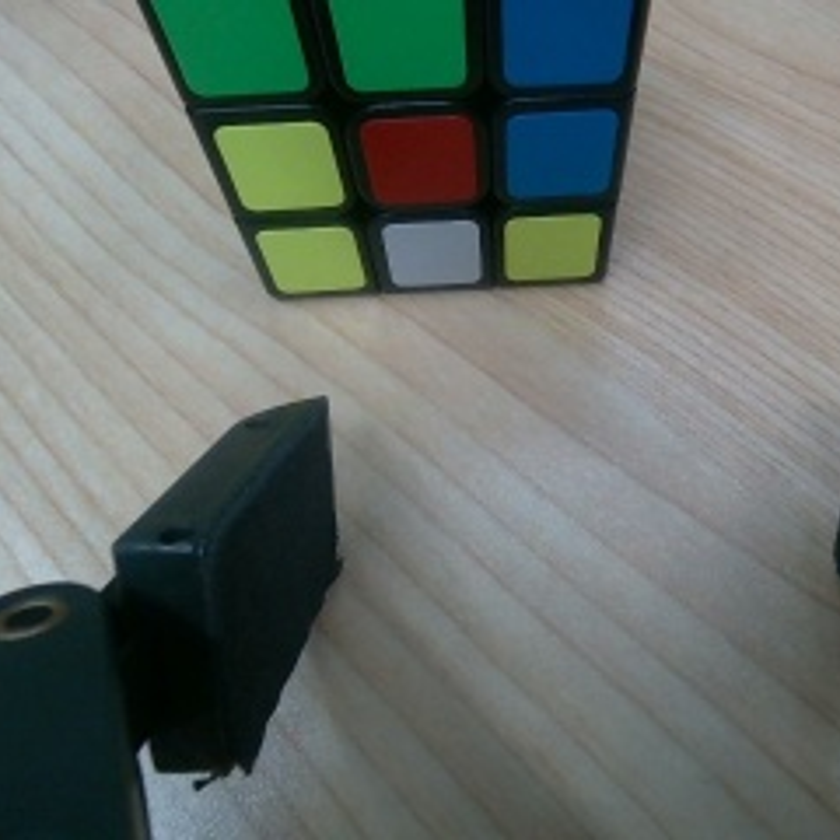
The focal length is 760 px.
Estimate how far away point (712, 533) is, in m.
0.106
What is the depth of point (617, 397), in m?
0.116
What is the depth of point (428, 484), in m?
0.110
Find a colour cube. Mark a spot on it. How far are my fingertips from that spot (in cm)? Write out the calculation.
Where the fingertips would meet: pixel (573, 463), depth ≈ 11.2 cm
Colour cube: pixel (411, 134), depth ≈ 8.7 cm
Ahead = object depth − fingertip depth = 8.7 − 11.2 = -2.5 cm
Right of the fingertips ≈ -2.1 cm
Down from the fingertips ≈ -3.9 cm
Total distance = √(ahead² + right² + down²) = √((-2.5)² + (-2.1)² + (-3.9)²) = 5.1 cm
